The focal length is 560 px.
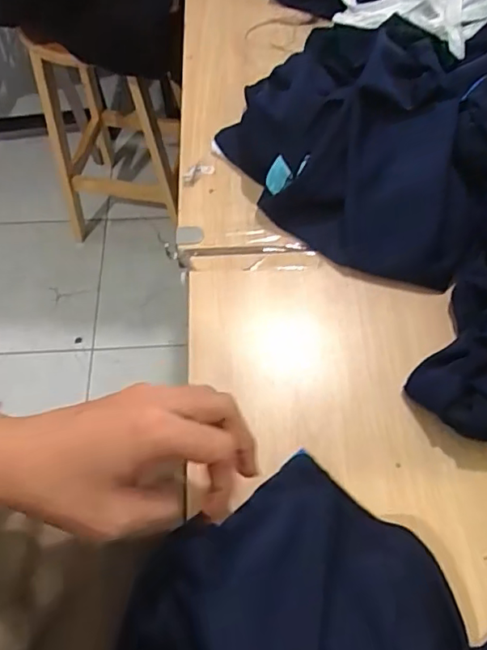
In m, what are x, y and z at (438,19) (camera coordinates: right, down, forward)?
(0.238, -0.372, 0.649)

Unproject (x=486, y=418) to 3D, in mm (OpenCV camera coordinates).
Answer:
(194, 74, 443)

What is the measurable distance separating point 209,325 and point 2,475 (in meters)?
0.252

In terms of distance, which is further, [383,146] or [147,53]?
[147,53]

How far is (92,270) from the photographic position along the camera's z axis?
153.8 centimetres

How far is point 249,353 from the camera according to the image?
1.704 ft

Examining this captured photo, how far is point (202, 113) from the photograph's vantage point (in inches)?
25.69

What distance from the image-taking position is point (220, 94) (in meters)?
0.666

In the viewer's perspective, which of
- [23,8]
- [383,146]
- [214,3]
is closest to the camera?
[383,146]

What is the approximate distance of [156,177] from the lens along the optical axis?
1707 mm

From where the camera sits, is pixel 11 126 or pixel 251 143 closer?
pixel 251 143

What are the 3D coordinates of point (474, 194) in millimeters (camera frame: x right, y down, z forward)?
(224, -126, 526)

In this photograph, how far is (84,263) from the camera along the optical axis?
1.560 metres

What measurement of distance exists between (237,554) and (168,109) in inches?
61.18

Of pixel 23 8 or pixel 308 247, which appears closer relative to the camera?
pixel 308 247

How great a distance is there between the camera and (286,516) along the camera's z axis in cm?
41.8

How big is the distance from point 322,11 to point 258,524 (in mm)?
676

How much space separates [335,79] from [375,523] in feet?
1.387

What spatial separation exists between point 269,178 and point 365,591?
0.379 metres

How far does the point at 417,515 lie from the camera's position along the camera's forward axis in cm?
44.3

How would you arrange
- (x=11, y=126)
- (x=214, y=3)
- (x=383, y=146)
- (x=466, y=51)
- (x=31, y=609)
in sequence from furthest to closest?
(x=11, y=126) → (x=214, y=3) → (x=466, y=51) → (x=383, y=146) → (x=31, y=609)

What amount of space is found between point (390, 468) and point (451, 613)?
0.110 metres

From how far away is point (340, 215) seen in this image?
1.813 feet
